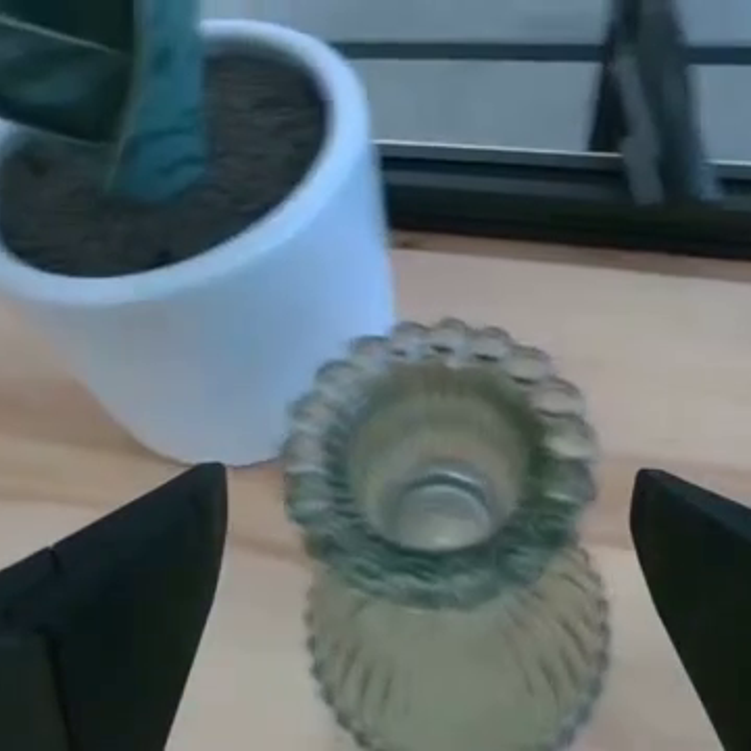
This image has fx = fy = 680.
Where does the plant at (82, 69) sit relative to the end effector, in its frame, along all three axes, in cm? left by 5.6 cm, up by 6.4 cm, forward by 2.1 cm
